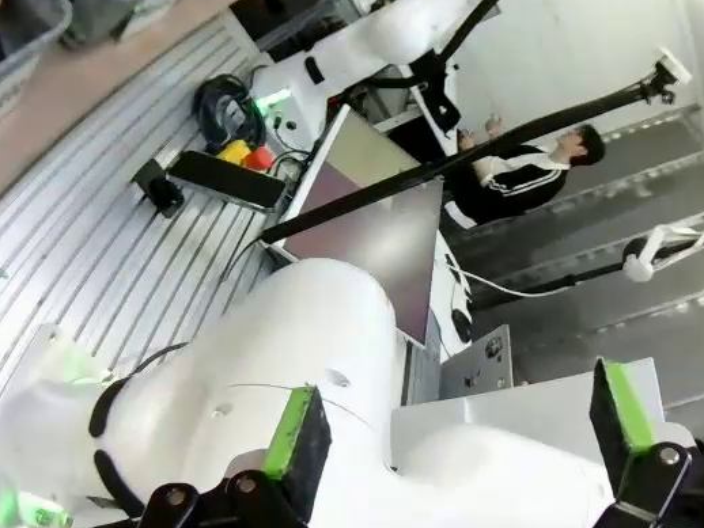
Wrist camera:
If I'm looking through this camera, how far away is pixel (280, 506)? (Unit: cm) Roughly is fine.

Roughly 9 cm from the viewpoint.

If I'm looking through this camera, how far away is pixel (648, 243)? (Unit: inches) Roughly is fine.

The camera is 48 in from pixel (648, 243).

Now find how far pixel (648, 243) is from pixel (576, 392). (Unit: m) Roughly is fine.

Estimated: 0.93 m.

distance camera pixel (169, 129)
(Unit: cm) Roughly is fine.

75 cm or so.

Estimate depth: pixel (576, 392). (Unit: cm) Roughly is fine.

It's about 53 cm away.

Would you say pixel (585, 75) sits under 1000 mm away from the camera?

nope

